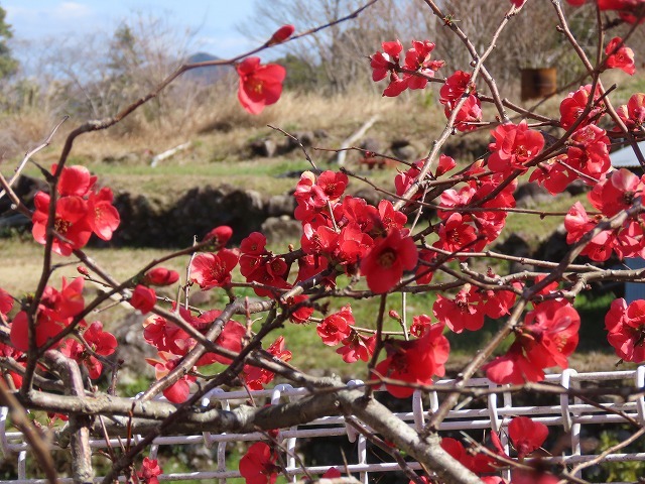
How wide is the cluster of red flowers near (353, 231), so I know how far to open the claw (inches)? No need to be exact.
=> 3 in
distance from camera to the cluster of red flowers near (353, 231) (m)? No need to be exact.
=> 0.87 m
